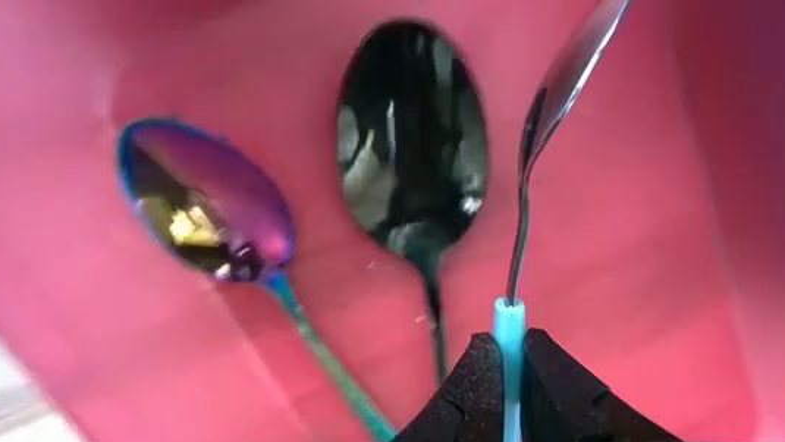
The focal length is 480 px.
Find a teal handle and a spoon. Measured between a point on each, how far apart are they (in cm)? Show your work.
Teal handle: pixel (380, 428), depth ~ 16.6 cm
Spoon: pixel (413, 125), depth ~ 12.2 cm
Gap in the image plane ~ 9.4 cm
Depth gap = 16.6 - 12.2 = 4.4 cm
Straight-line distance = sqrt(gap in the image plane**2 + depth gap**2) = sqrt(9.4**2 + 4.4**2) = 10.4 cm
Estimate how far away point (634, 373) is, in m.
0.185
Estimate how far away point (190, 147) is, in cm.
12.0
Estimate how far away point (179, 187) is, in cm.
11.7
